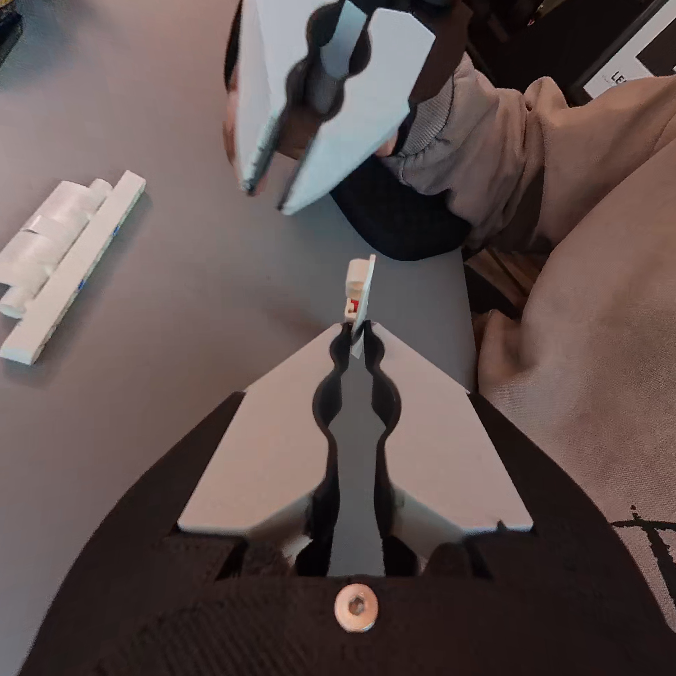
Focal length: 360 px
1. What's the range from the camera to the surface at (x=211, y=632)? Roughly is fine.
5 cm.
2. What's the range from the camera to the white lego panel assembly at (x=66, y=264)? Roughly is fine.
14 cm.
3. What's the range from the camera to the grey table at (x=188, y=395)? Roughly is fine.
15 cm.
